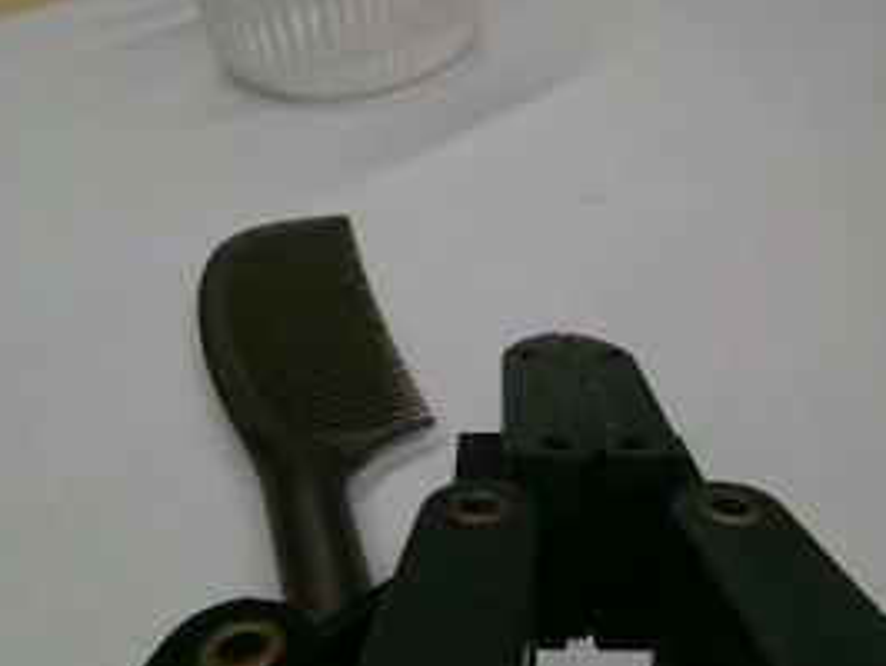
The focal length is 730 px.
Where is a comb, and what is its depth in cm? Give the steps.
Position in the image: (318, 394)
Edge pixels: (242, 437), (410, 382)
Span in the image = √((410 − 242)² + (437 − 382)²) = 177 px
Actual span ≈ 4.6 cm
Depth = focal length × actual span ÷ span in the image = 730 × 4.6 ÷ 177 = 19.0 cm
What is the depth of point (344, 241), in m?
0.243
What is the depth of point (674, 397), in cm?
20.3
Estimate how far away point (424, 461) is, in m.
0.186
